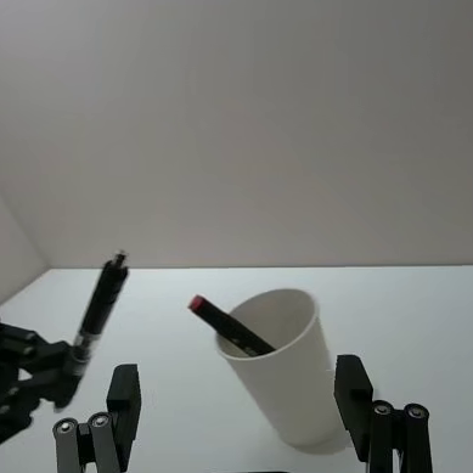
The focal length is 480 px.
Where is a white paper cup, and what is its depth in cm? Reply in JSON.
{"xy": [290, 382], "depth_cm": 36.2}
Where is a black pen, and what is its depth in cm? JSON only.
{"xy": [221, 321], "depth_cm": 39.1}
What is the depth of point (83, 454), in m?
0.15
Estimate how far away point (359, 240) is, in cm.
58.5
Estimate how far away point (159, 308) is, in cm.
73.7
